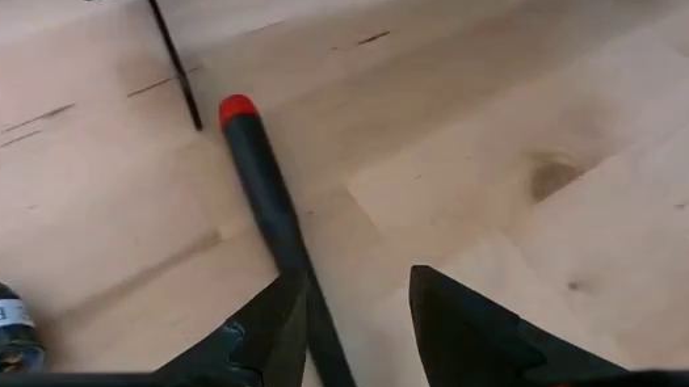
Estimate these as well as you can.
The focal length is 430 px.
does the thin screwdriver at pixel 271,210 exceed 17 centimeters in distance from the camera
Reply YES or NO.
NO.
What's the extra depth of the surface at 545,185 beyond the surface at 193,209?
The surface at 545,185 sits 2.3 centimeters further back.
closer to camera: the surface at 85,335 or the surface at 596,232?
The surface at 85,335 is closer.
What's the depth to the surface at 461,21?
The camera is 20.6 centimeters from the surface at 461,21.
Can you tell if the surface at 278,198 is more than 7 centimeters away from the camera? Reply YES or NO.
YES.
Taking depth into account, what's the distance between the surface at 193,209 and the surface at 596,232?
It's about 13.9 centimeters.
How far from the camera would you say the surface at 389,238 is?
Maybe 14.1 centimeters.
